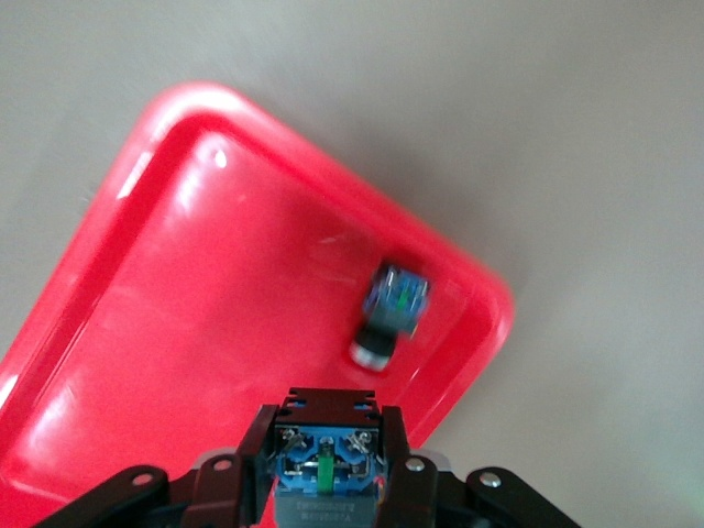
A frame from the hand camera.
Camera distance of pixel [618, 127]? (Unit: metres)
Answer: 0.294
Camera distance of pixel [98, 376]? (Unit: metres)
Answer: 0.284
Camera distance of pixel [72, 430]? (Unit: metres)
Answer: 0.293
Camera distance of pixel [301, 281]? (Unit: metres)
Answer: 0.289
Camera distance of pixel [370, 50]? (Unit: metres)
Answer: 0.251
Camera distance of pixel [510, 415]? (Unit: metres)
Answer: 0.360
